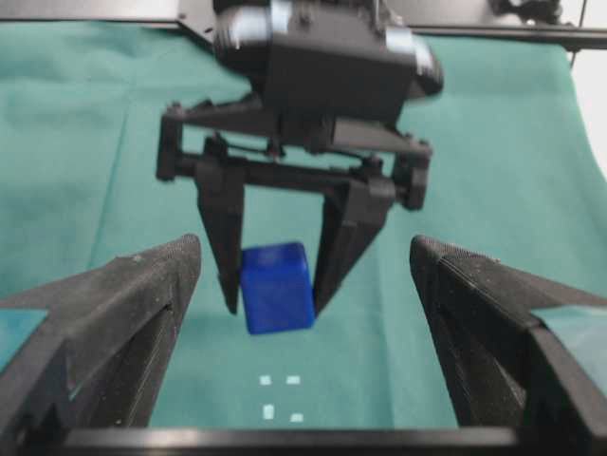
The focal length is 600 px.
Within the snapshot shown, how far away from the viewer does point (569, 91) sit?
0.64 m

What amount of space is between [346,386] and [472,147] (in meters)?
0.28

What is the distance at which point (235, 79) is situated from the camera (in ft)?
2.07

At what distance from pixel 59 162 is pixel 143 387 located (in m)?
0.48

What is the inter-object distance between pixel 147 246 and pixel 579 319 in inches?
17.45

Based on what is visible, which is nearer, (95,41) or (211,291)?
(211,291)

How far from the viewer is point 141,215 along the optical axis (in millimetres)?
527

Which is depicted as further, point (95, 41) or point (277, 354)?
point (95, 41)

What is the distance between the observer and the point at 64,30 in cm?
65.9

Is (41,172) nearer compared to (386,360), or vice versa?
(386,360)

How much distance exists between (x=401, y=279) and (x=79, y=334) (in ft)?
1.37

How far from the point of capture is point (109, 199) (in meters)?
0.54

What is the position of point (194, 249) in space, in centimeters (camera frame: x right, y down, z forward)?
(-2.6, 0.7, 16.3)

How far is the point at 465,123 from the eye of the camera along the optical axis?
1.994ft

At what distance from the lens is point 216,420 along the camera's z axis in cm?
42.1

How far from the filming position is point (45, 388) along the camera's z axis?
0.292 ft

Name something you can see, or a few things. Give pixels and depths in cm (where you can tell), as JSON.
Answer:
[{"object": "blue block", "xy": [276, 286]}, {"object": "designated position", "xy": [280, 397], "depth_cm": 43.3}]

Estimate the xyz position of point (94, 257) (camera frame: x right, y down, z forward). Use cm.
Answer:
(-16.5, 2.8, 49.9)
